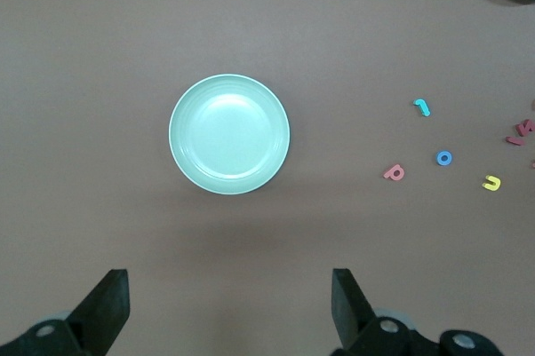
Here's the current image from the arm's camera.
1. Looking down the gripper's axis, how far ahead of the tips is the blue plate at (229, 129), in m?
Close to 0.424 m.
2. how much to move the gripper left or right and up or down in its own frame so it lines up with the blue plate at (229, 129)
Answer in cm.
Move the gripper 3.0 cm left and 5.5 cm up.
